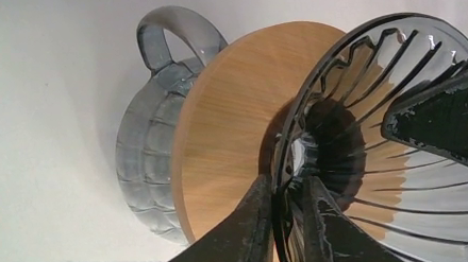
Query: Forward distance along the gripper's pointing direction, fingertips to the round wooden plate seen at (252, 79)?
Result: 5.1 centimeters
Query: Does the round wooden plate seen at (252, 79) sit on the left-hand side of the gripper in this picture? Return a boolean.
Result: True
